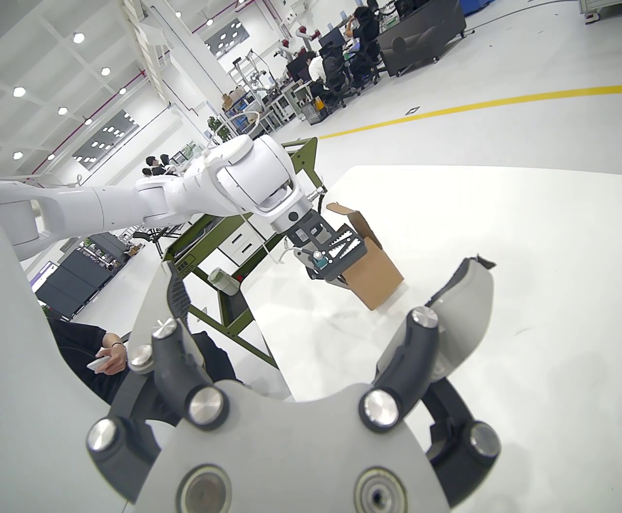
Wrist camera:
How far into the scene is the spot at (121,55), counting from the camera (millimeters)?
Somewhere near 4703 millimeters.
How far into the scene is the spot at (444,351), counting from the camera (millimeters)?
Somewhere near 75 millimeters.
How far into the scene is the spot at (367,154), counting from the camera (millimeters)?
Somewhere near 2611 millimeters.
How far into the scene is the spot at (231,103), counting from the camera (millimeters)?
Somewhere near 5040 millimeters.
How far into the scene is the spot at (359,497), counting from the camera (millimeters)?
Somewhere near 43 millimeters.
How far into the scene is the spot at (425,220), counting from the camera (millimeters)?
Somewhere near 476 millimeters.
